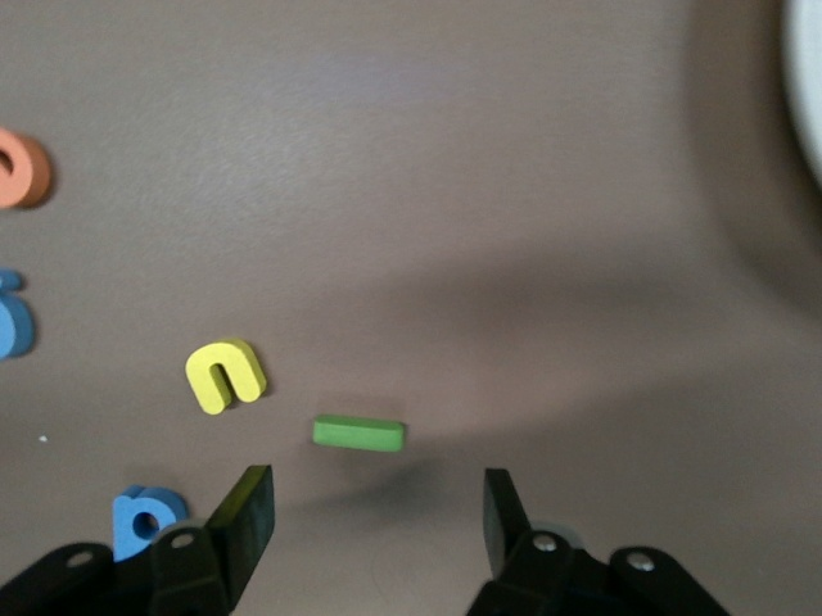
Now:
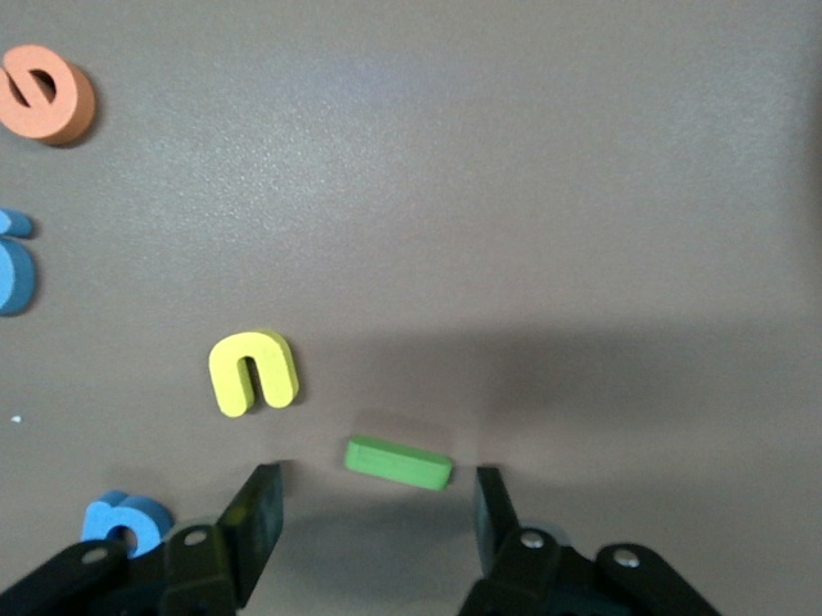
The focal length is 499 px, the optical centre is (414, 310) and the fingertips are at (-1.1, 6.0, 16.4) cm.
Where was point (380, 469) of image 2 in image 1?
[343, 441]
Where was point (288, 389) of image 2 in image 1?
[255, 386]
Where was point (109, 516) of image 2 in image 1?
[131, 506]
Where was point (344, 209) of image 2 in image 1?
[277, 226]
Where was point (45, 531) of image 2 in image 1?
[86, 524]
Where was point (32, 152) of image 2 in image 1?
[6, 217]
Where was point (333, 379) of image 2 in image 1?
[293, 371]
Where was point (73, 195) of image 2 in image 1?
[48, 248]
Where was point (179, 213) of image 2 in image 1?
[139, 250]
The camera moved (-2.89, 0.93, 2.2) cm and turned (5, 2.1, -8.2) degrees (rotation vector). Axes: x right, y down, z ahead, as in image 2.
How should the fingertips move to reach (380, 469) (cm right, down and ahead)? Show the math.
Same point in image 1: (343, 441)
Lens distortion: small
With the camera's turn undone = (343, 441) rotated by (-5, -2.1, 8.2) degrees = (300, 476)
Parallax in x = 300 - 380 = -80 px
Pixels from centre = 300 - 414 = -114 px
Depth = (focal length * move right - pixels from centre * move ahead) / parallax = (499 * (-2.89) - (-114) * 2.2) / (-80) = (-1442.11 - (-250.8)) / (-80) = -1191.31 / (-80) = 14.9 cm
Right of the camera = (x - centre x) * depth / focal length = (380 - 414) * 14.9 / 499 = -1.0 cm
Down from the camera = (y - centre y) * depth / focal length = (469 - 310) * 14.9 / 499 = 4.7 cm
From the fingertips = (right, down, depth) - fingertips = (-1.0, 4.7, 14.9) - (-1.1, 6.0, 16.4) = (0.1, -1.3, -1.5) cm
Between the fingers? maybe
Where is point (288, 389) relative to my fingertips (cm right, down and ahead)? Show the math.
Same point in image 1: (255, 386)
Lens distortion: small
With the camera's turn undone = (255, 386) rotated by (-5, -2.1, 8.2) degrees = (219, 407)
Parallax in x = 219 - 288 = -69 px
Pixels from centre = 219 - 414 = -195 px
Depth = (focal length * move right - pixels from centre * move ahead) / parallax = (499 * (-2.89) - (-195) * 2.2) / (-69) = (-1442.11 - (-429)) / (-69) = -1013.11 / (-69) = 14.7 cm
Right of the camera = (x - centre x) * depth / focal length = (288 - 414) * 14.7 / 499 = -3.7 cm
Down from the camera = (y - centre y) * depth / focal length = (389 - 310) * 14.7 / 499 = 2.3 cm
From the fingertips = (right, down, depth) - fingertips = (-3.7, 2.3, 14.7) - (-1.1, 6.0, 16.4) = (-2.6, -3.7, -1.7) cm
Between the fingers? no
